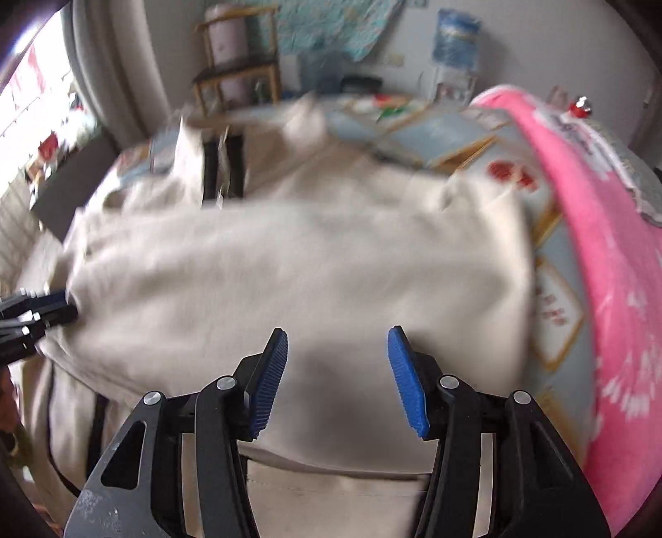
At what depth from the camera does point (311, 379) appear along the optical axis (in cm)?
12.0

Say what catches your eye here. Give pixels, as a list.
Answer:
- pink blanket (612, 265)

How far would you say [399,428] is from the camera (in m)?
0.103

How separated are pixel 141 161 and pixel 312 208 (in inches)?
12.68

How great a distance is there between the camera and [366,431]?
10.4cm

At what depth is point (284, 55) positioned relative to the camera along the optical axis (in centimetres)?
109.0

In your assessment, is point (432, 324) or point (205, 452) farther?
point (432, 324)

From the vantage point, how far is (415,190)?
7.73 inches

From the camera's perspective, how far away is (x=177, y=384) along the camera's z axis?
0.116 meters

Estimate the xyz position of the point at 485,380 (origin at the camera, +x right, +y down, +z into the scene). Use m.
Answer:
(0.076, 0.056, 0.106)

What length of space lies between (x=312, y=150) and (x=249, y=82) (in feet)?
5.233

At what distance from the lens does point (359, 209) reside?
183 millimetres

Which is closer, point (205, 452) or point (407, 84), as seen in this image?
point (205, 452)

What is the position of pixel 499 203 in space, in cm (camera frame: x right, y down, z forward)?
(12.5, -5.3, 16.4)

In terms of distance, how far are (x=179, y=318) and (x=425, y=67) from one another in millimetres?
1655

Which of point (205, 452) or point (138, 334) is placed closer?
point (205, 452)

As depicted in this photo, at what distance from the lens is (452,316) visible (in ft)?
0.419

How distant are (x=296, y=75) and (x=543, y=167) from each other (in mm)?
1510
